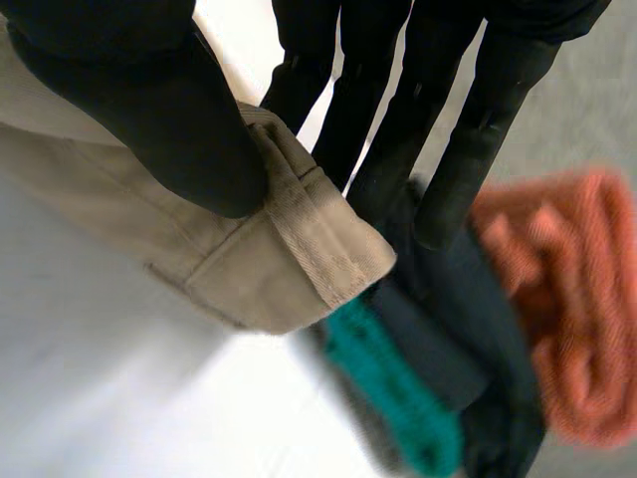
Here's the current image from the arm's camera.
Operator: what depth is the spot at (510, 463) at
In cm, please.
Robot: 25.8 cm
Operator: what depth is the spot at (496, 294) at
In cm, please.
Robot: 23.8 cm
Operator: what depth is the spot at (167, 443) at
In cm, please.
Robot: 19.4 cm
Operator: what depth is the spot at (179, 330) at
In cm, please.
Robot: 22.5 cm
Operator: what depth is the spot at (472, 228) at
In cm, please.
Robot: 24.7 cm
